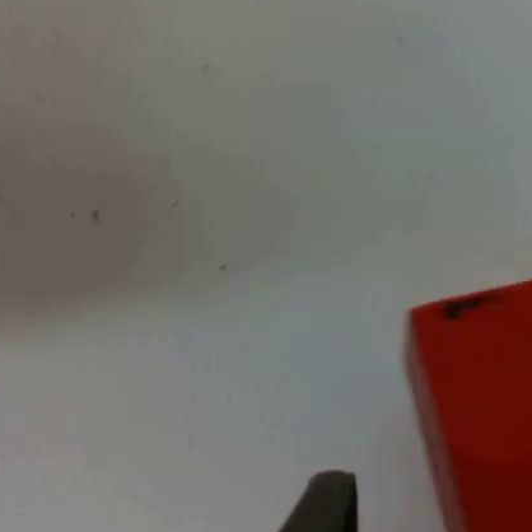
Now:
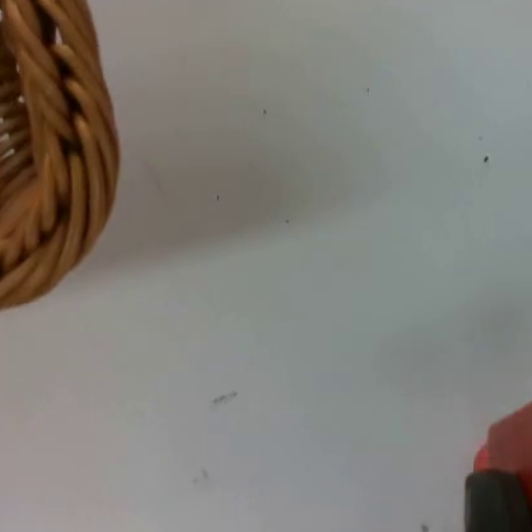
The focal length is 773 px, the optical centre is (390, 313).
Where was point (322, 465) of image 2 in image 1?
out of view
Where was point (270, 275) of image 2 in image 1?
[174, 370]
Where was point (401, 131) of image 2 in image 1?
[478, 108]
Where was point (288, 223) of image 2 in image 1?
[227, 267]
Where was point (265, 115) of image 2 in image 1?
[214, 57]
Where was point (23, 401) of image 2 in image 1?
out of view
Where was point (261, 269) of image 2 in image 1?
[158, 355]
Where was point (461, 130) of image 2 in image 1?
out of view
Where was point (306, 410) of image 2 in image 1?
out of view
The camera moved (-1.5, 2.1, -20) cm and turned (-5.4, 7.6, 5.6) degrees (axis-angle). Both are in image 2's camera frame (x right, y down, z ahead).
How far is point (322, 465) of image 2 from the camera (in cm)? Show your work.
Match in image 1: out of view, so can't triangulate
Estimated depth ≈ 36.7 cm
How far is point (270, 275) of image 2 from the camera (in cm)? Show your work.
Match in image 1: (174, 370)
Lens distortion: small
With the camera's turn undone = (174, 370) rotated by (5.4, -7.6, -5.6) degrees = (63, 325)
Parallax in x = 63 - 270 = -207 px
Pixels from centre = 63 - 390 = -327 px
Depth = (focal length × move right - pixels from centre × move ahead) / parallax = (773 × (-1.5) - (-327) × (-20)) / (-207) = (-1159.5 - 6540) / (-207) = -7699.5 / (-207) = 37.2 cm
